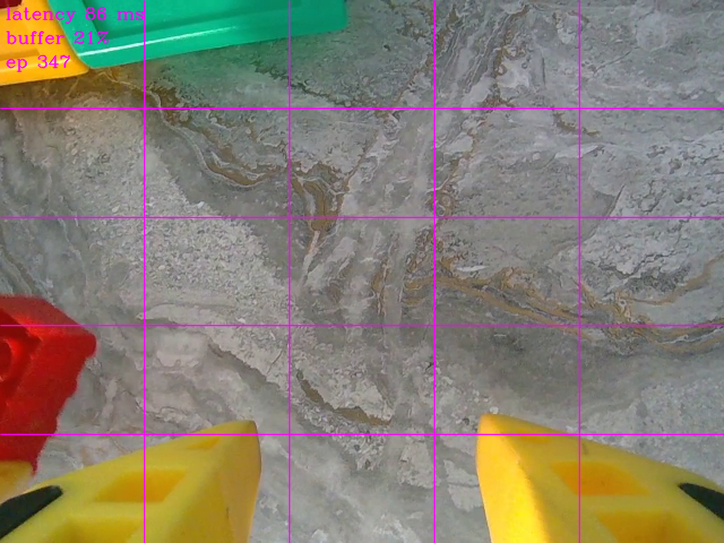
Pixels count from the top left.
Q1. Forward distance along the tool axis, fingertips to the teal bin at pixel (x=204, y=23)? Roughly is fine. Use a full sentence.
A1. In the pointing direction, the distance still to close between the jaws and the teal bin at pixel (x=204, y=23) is 13 centimeters.

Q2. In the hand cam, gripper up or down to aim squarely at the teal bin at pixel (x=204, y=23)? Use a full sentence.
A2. From the wrist cam's viewpoint, getting the tool on the teal bin at pixel (x=204, y=23) means going up.

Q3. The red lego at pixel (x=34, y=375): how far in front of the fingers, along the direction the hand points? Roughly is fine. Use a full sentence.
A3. Ignoring sideways offset, the red lego at pixel (x=34, y=375) is ahead of the fingertips along the tool axis by 4 centimeters.

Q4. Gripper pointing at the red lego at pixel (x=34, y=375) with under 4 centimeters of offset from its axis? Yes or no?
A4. no

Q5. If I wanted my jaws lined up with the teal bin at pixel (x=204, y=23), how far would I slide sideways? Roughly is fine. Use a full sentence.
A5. I need to move sideways to line up with the teal bin at pixel (x=204, y=23), and the move is 6 centimeters to the left.

